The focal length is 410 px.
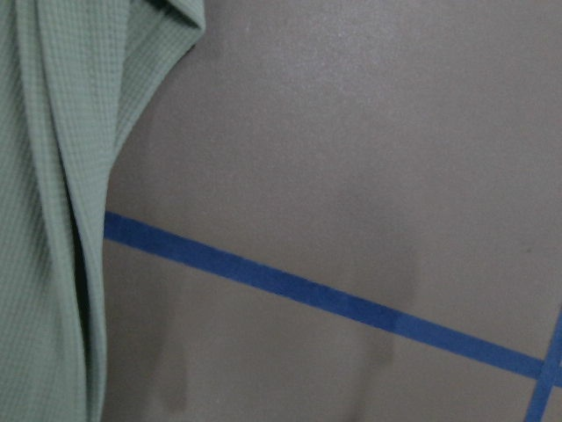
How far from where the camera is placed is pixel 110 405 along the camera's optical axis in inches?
5.86

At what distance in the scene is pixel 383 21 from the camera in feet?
0.565

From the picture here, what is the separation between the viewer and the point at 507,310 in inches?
7.50

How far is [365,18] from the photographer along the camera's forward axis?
0.170 meters

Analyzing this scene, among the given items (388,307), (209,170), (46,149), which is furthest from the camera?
(388,307)

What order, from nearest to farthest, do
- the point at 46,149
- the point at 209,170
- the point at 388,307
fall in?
1. the point at 46,149
2. the point at 209,170
3. the point at 388,307

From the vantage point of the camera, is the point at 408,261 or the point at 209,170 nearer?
the point at 209,170

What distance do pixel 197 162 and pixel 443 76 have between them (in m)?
0.114

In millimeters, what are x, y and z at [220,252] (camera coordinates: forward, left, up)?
(157, 24, -17)

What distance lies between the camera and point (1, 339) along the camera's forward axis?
0.447 ft

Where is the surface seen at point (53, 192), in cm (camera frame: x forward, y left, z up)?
(13.6, 7.7, 0.6)

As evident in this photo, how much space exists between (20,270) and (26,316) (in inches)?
0.64

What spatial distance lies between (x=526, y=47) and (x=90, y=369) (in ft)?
0.757

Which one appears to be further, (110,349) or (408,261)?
(408,261)

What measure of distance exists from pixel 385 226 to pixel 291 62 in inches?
3.08

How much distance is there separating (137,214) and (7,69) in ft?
0.208

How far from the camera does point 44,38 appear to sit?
5.21 inches

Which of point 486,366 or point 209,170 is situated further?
point 486,366

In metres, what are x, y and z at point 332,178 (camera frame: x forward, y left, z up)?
(0.168, -0.021, 0.013)

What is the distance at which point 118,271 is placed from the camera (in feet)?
0.488

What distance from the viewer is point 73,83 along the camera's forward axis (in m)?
0.135

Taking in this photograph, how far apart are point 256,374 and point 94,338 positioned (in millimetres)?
62

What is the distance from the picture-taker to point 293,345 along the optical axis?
0.165 metres
